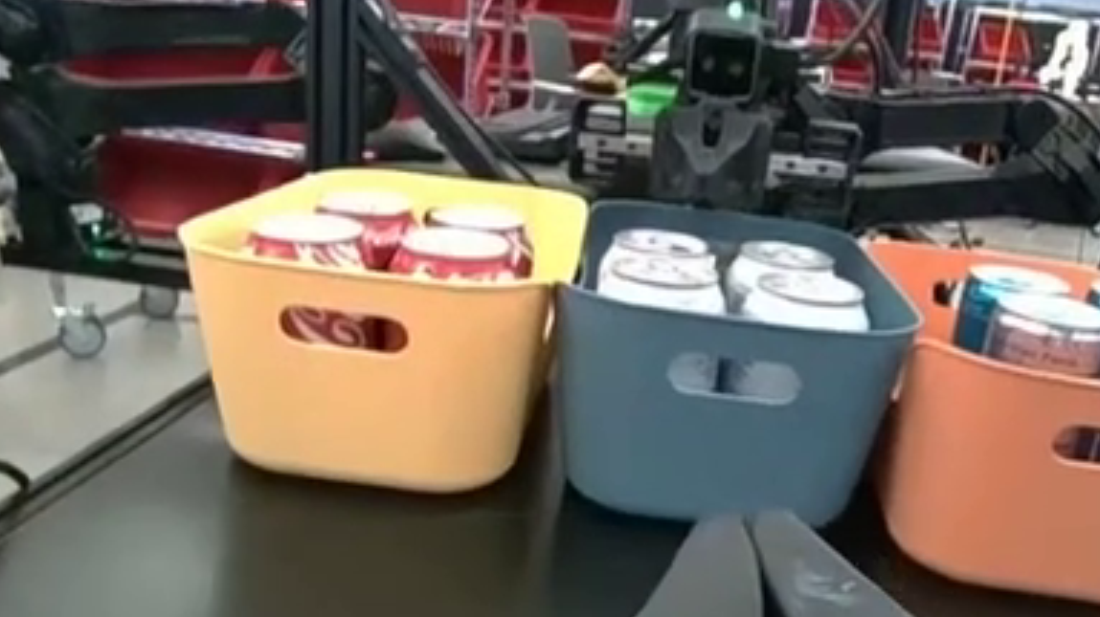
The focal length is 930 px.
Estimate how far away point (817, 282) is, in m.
0.487
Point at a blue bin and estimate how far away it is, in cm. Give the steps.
Position in the image: (679, 454)
Edge pixels: (557, 348), (890, 389)
Size in pixels = sqrt((890 - 557)**2 + (389 - 348)**2) = 336 px
Physical size ~ 16.0 cm
Depth = focal length * physical size / size in pixels = 930 * 16.0 / 336 = 44.3 cm
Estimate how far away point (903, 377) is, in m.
0.453
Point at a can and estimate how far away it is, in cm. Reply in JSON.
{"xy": [992, 279], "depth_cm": 49.4}
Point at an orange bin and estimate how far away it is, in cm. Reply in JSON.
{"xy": [1032, 520], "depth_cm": 43.3}
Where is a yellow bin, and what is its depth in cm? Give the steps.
Position in the image: (400, 420)
Edge pixels: (196, 306), (547, 347)
Size in pixels = sqrt((547 - 196)**2 + (347 - 306)**2) = 353 px
Physical size ~ 16.8 cm
Depth = focal length * physical size / size in pixels = 930 * 16.8 / 353 = 44.3 cm
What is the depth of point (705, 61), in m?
0.581
